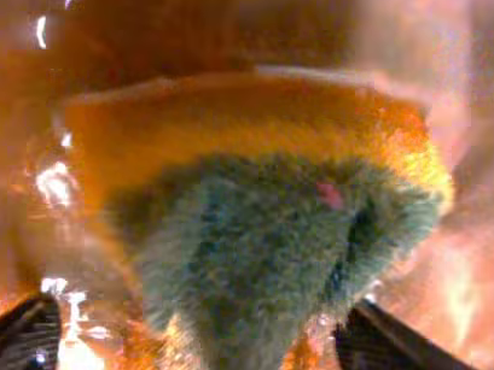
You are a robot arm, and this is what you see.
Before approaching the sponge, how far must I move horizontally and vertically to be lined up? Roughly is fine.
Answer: 12 millimeters to the right, 41 millimeters up
